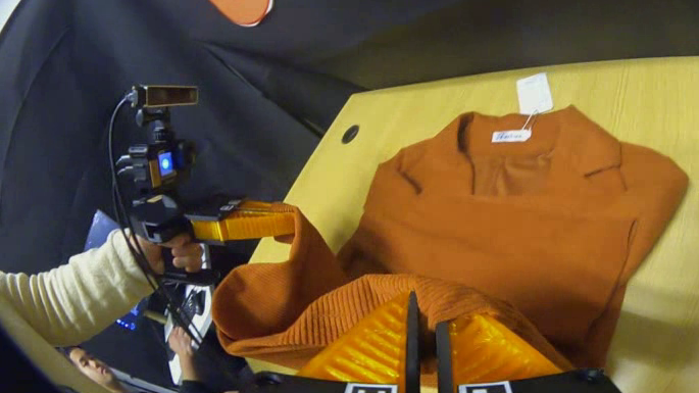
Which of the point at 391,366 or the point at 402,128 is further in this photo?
the point at 402,128

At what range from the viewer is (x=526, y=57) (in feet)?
1.399

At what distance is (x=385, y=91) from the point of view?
788 mm

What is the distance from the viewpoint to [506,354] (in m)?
0.087

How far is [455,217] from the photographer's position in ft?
1.375

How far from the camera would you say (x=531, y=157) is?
0.374m

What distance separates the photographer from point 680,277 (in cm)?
17.2

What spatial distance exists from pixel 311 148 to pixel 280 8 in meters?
0.646

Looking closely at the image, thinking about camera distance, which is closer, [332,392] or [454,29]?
[332,392]

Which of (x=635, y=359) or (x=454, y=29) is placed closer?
(x=635, y=359)

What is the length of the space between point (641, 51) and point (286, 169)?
1.104m

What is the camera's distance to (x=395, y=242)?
1.481 feet

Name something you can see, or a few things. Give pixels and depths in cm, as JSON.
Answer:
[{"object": "garment", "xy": [527, 218], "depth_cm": 33.7}]

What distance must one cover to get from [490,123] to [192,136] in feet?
3.099

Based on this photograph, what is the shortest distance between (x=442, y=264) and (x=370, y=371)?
1.022ft

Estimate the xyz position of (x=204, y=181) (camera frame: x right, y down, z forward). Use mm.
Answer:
(-597, -51, 1258)

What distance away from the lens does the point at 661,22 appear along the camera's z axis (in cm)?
19.9

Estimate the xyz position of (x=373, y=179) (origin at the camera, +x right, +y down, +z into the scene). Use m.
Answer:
(0.044, -0.035, 0.598)
